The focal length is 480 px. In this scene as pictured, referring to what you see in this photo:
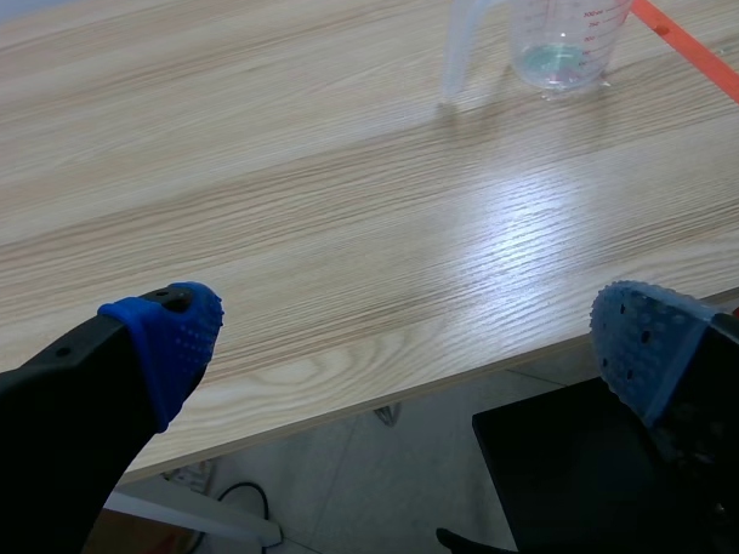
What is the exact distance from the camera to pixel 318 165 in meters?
0.356

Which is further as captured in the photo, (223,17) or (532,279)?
(223,17)

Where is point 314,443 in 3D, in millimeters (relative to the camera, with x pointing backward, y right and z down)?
(-952, -109, 334)

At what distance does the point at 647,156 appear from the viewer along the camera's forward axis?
316 millimetres

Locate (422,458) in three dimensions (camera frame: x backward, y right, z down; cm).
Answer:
(-90.6, 10.2, 34.8)

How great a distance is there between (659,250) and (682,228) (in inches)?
0.90

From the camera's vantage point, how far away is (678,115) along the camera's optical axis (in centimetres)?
33.0

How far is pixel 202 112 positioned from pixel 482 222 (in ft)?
0.867

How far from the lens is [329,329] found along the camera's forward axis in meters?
0.281

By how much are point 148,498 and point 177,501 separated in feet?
0.211

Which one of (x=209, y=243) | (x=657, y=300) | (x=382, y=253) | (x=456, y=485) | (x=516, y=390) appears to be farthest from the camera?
(x=516, y=390)

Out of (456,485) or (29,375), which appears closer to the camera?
(29,375)

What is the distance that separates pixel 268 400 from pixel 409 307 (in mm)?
96

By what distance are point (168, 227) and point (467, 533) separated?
2.490 feet

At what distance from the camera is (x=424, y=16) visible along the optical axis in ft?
1.452

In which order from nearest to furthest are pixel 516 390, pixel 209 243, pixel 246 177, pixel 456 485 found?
pixel 209 243, pixel 246 177, pixel 456 485, pixel 516 390

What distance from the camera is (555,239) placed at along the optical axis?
0.292 meters

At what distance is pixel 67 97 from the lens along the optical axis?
17.95 inches

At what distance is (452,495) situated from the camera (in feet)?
2.838

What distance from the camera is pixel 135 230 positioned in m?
0.348

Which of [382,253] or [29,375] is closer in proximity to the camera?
[29,375]

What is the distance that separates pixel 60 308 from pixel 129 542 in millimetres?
594

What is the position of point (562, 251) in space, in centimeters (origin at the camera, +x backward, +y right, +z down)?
(-28.7, 11.6, -1.5)
